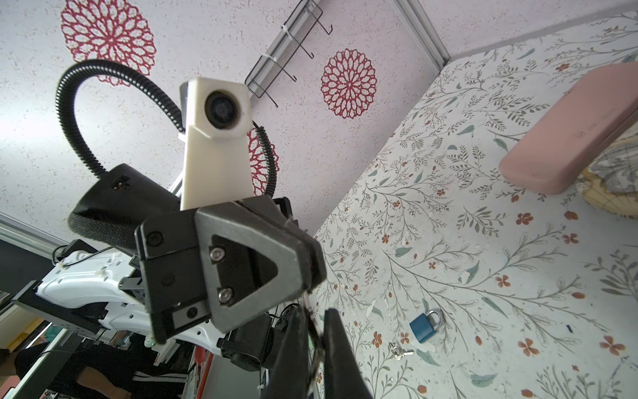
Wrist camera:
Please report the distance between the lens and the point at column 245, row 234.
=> 10.4 centimetres.
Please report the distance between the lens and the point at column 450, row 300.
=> 28.9 centimetres.
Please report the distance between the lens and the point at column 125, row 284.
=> 25.1 centimetres.
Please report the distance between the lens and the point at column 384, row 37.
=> 63.0 centimetres.
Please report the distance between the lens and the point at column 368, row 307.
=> 37.9 centimetres.
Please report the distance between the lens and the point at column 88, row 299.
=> 30.6 centimetres.
